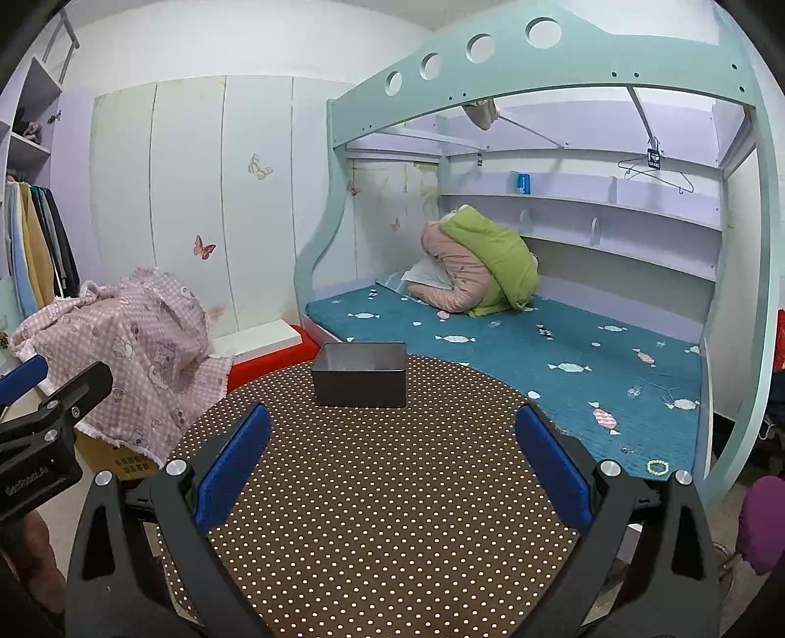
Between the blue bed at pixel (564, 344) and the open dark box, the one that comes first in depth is the open dark box.
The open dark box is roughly 0.142 meters across.
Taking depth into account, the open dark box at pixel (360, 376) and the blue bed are 1.088 meters apart.
